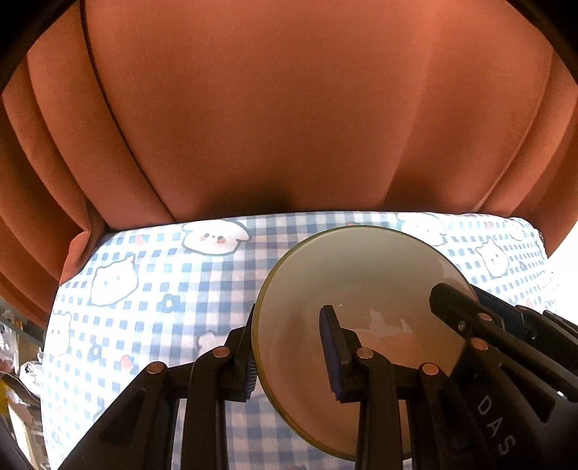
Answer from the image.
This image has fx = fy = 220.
Where along the depth axis is the orange-brown curtain at (289, 109), counting from the camera?
Answer:
Approx. 203 millimeters
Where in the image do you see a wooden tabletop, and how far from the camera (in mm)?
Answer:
Wooden tabletop not found
